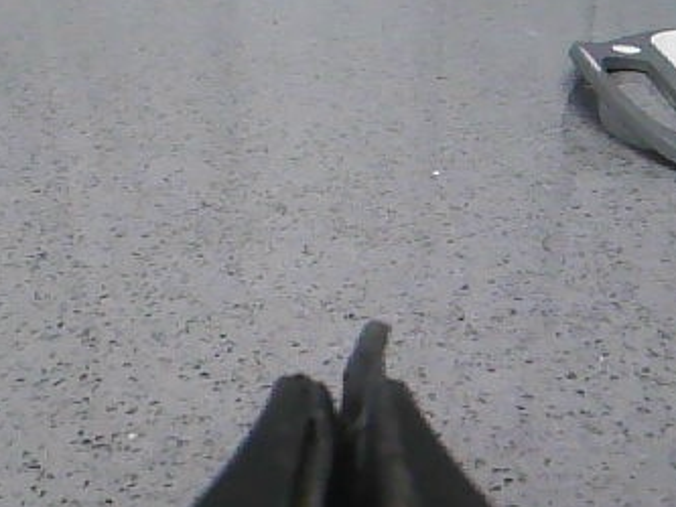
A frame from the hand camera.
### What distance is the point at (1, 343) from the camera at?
Along the camera's viewing axis, the point at (1, 343) is 28.4cm out.

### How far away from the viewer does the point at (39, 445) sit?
From where the picture was taken, the point at (39, 445) is about 24.4cm away.

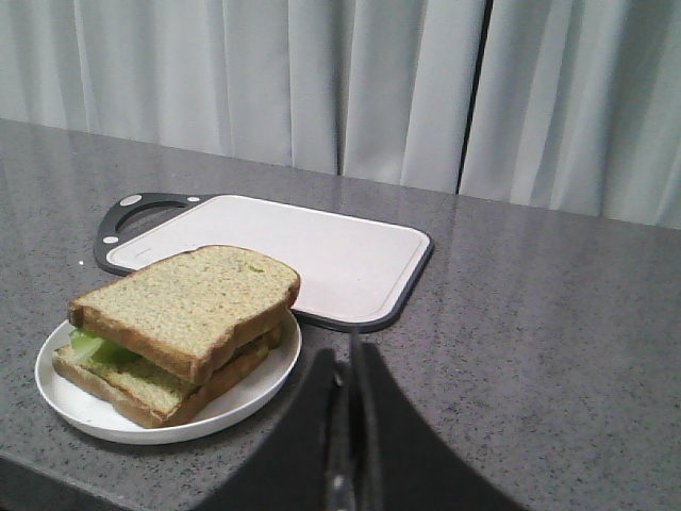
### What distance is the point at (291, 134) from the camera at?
Along the camera's viewing axis, the point at (291, 134) is 87.0cm out.

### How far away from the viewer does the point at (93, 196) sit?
From where the picture was taken, the point at (93, 196) is about 71.2cm away.

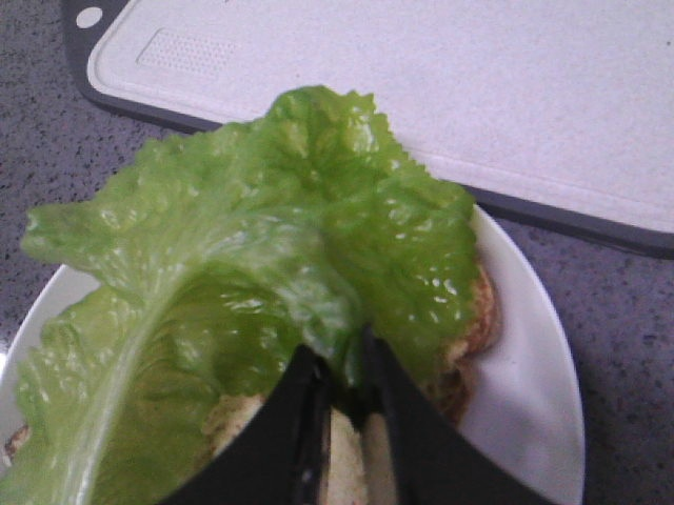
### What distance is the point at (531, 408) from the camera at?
Along the camera's viewing axis, the point at (531, 408) is 14.6cm out.

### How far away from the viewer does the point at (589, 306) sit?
From where the picture was taken, the point at (589, 306) is about 16.8cm away.

